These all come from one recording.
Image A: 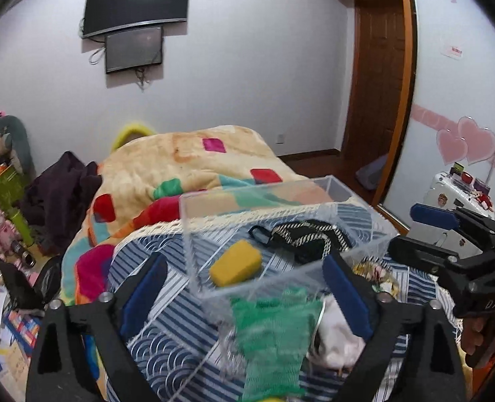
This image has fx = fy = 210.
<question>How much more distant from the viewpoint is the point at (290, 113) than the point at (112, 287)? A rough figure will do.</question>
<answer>That's about 61 inches.</answer>
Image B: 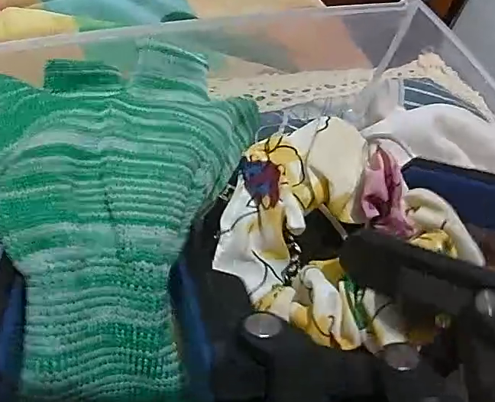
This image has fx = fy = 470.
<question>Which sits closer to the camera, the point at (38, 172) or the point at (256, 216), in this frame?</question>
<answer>That's the point at (38, 172).</answer>
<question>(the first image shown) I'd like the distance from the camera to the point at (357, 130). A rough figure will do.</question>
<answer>75 inches or so.</answer>
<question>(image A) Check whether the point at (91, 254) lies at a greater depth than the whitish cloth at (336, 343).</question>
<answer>yes</answer>
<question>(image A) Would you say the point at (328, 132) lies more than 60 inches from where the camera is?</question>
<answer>yes</answer>
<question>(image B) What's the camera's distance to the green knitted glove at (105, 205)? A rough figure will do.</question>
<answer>4 inches or so.</answer>
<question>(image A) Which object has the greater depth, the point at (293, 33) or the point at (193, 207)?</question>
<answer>That would be the point at (293, 33).</answer>
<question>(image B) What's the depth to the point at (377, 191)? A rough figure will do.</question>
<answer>6 inches.</answer>
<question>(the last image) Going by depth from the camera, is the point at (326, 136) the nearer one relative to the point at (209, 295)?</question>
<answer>no</answer>
